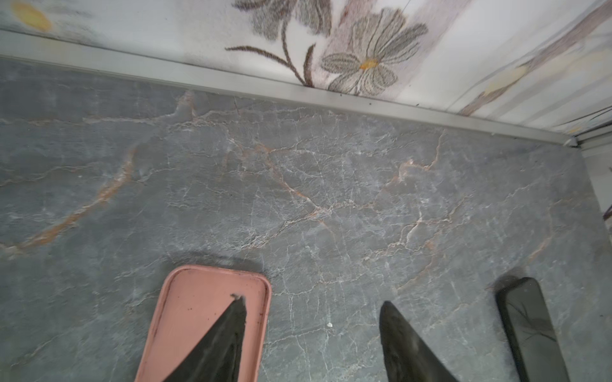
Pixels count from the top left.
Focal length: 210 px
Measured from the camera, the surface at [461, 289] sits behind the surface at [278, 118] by 3cm.
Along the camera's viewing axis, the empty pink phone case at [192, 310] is 15cm out.
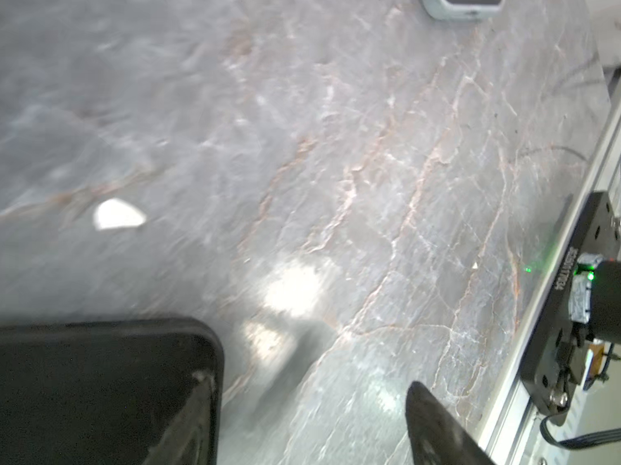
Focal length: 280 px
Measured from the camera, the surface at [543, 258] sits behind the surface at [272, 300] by 12cm.
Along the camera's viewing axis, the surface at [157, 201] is 9cm out.
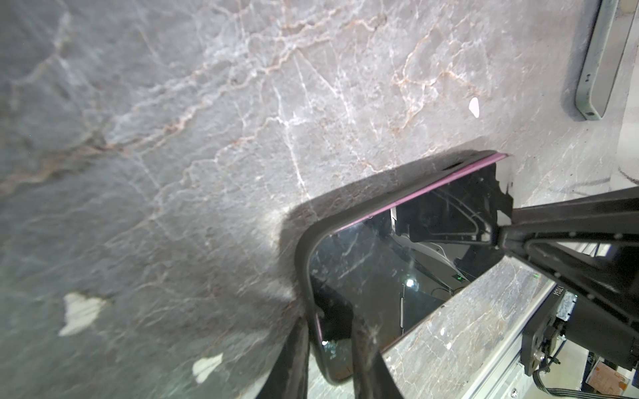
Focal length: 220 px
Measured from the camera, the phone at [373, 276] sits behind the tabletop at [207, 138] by 3cm.
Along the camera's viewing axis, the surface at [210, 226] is 7cm out.
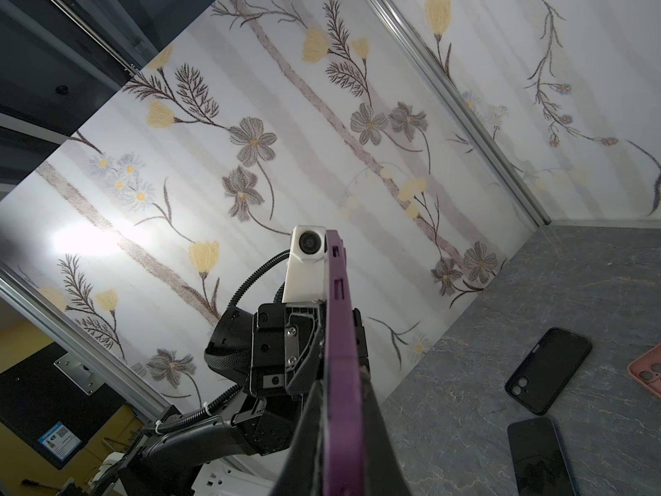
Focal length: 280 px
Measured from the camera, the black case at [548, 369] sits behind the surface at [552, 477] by 10cm.
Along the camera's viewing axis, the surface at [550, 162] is 64cm out.
